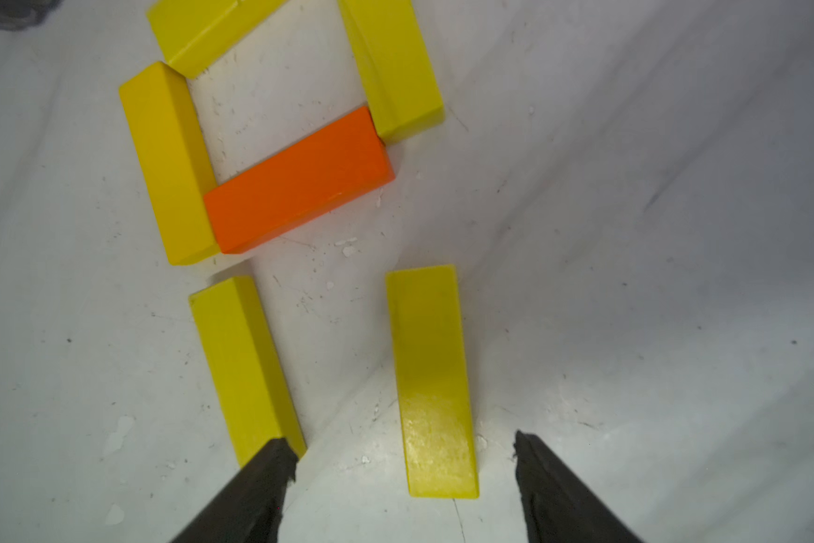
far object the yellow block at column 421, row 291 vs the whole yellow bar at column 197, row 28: The whole yellow bar.
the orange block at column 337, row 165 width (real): 0.031m.
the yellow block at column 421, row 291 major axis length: 0.088m.
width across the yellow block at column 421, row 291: 0.029m.
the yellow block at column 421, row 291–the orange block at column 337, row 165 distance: 0.062m.
